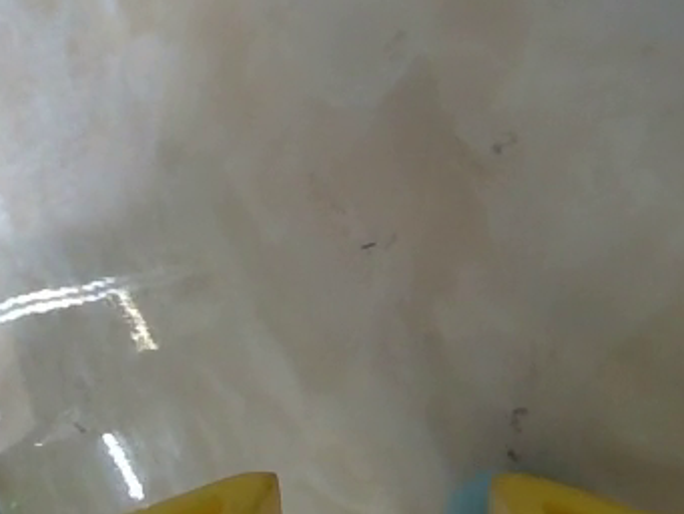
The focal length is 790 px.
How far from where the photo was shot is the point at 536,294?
102 mm

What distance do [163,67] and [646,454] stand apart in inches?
4.40

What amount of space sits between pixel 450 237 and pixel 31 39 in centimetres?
13.4

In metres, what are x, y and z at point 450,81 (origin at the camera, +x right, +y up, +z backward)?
(0.015, 0.024, -0.106)

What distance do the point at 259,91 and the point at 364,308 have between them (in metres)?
0.041

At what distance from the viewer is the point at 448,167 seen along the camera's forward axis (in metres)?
0.109

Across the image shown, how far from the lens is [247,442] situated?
156 mm

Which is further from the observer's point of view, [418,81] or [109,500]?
[109,500]

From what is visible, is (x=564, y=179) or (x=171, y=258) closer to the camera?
(x=564, y=179)

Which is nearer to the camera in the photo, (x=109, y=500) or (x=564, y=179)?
(x=564, y=179)

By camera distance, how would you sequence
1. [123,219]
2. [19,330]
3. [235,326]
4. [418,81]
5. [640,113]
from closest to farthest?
[640,113], [418,81], [235,326], [123,219], [19,330]

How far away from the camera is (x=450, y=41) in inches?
4.12

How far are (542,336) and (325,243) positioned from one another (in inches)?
1.64

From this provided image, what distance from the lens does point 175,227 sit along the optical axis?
0.162 m

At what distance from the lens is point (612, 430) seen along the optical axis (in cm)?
9.8

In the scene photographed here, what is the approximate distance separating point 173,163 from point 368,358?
0.060 metres

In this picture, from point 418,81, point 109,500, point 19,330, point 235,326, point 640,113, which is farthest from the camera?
point 19,330

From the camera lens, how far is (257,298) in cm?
14.6

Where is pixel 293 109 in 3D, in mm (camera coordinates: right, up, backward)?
(-8, 24, -129)

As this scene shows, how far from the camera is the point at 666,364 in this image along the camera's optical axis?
91 millimetres

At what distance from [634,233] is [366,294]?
46 mm

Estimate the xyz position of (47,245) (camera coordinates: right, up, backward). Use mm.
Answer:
(-75, 3, -206)

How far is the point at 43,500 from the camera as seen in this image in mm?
237
